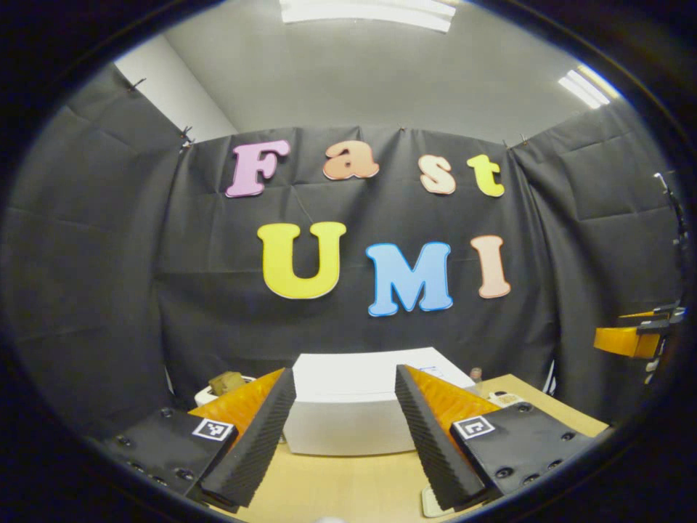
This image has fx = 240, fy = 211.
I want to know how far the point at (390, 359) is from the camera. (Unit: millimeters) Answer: 616 millimeters, roughly.
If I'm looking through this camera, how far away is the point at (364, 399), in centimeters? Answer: 39.3 centimeters from the camera.
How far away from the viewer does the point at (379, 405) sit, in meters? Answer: It's 0.385 meters away.
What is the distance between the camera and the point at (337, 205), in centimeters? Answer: 95.3 centimeters from the camera.
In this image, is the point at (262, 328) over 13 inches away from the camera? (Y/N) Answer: Y
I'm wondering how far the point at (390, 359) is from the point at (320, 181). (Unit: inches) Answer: Close to 33.7 inches.
